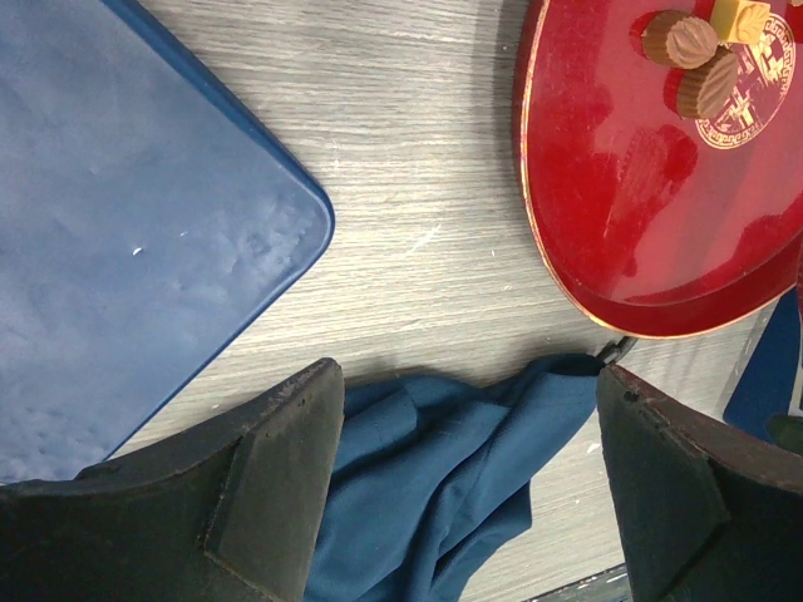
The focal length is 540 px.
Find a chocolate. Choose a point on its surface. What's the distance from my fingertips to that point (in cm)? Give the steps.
Where the fingertips would meet: at (467, 369), depth ≈ 14.9 cm
Chocolate: at (678, 36), depth ≈ 24.4 cm
Ahead = object depth - fingertip depth = 24.4 - 14.9 = 9.5 cm
Right of the fingertips ≈ 9.4 cm
Down from the fingertips ≈ -13.9 cm
Straight-line distance = sqrt(ahead^2 + right^2 + down^2) = sqrt(9.5^2 + 9.4^2 + (-13.9)^2) = 19.3 cm
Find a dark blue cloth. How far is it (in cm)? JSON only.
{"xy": [448, 442], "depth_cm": 29.7}
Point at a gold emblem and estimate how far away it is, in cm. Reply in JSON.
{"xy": [733, 128], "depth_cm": 30.5}
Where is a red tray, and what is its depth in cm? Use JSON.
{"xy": [674, 201], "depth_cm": 31.9}
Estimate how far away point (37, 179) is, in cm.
18.1
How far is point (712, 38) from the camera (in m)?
0.251
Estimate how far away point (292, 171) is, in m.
0.213
